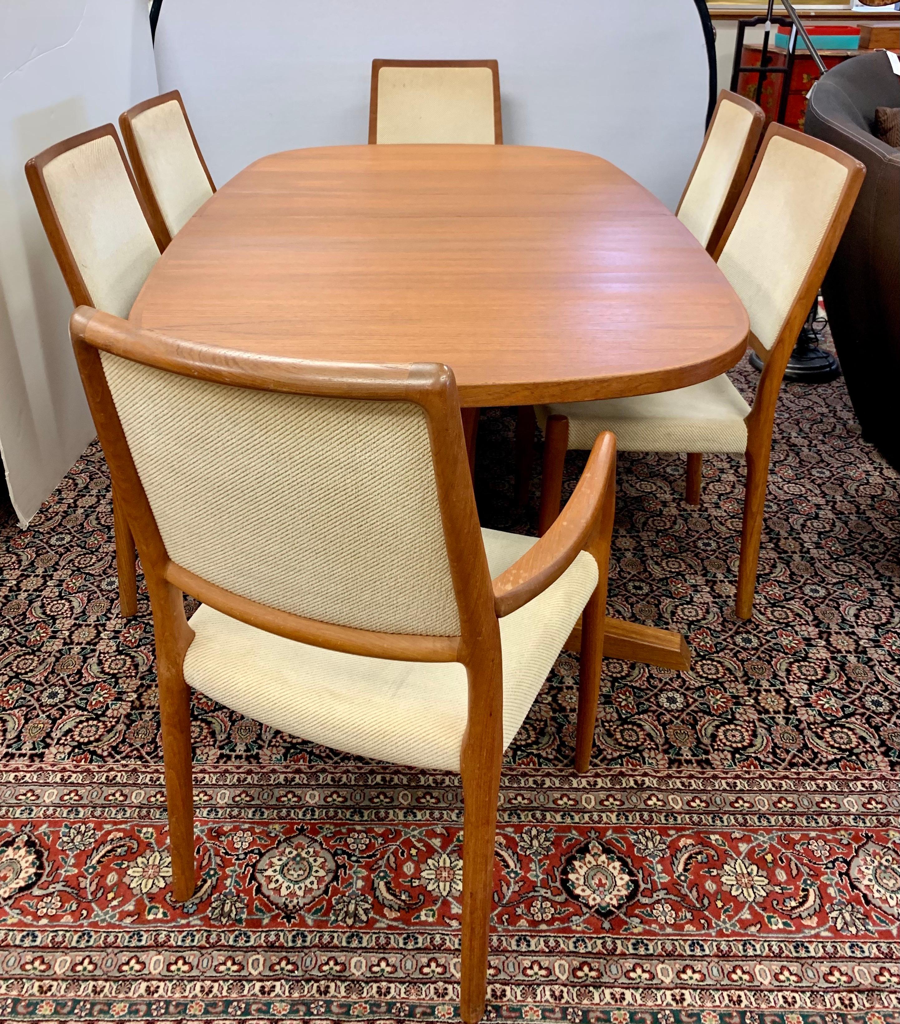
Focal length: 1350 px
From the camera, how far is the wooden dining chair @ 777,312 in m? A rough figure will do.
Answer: 2.4 meters
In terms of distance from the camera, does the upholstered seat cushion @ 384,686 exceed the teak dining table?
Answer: No
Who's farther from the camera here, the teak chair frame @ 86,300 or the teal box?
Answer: The teal box
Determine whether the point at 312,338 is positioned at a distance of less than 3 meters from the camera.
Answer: Yes
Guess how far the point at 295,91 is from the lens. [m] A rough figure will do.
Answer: 3.9 meters
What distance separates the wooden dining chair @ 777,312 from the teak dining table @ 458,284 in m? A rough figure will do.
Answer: 0.6 meters
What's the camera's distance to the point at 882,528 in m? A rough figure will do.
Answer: 2.9 meters
